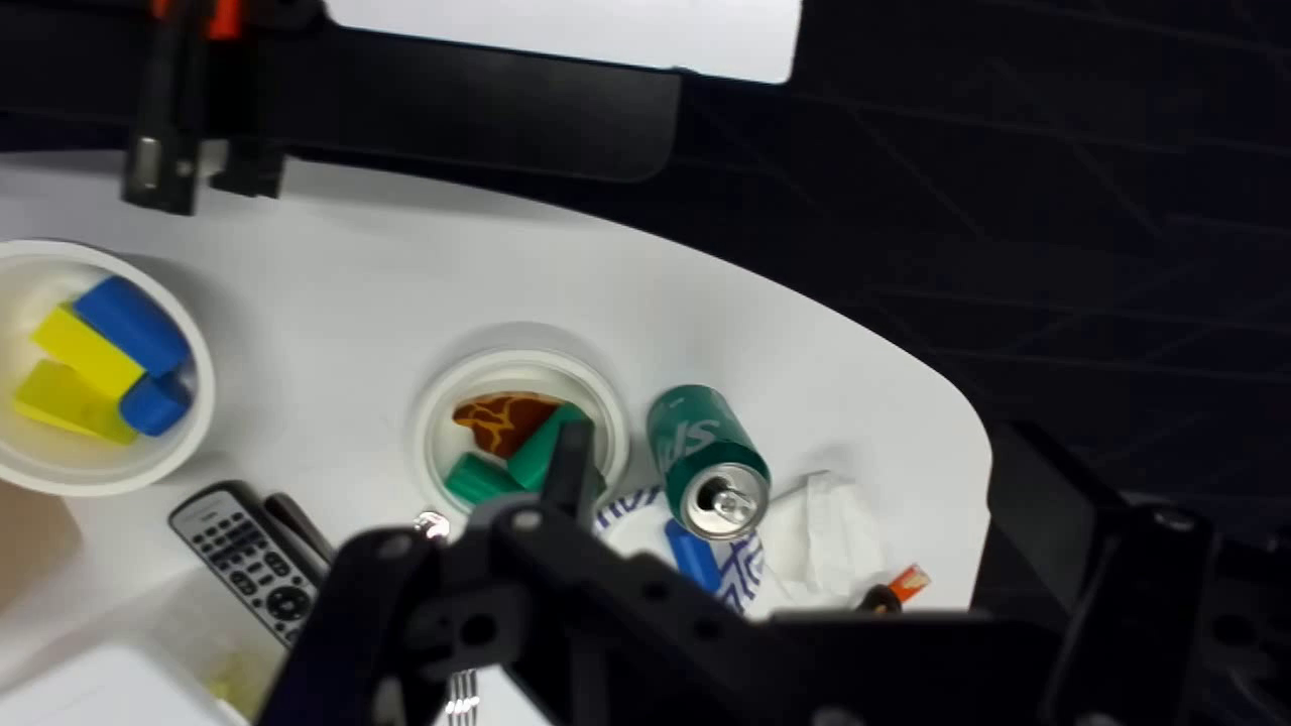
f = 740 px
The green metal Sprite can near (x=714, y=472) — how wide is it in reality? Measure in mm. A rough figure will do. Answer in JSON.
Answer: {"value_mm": 58}
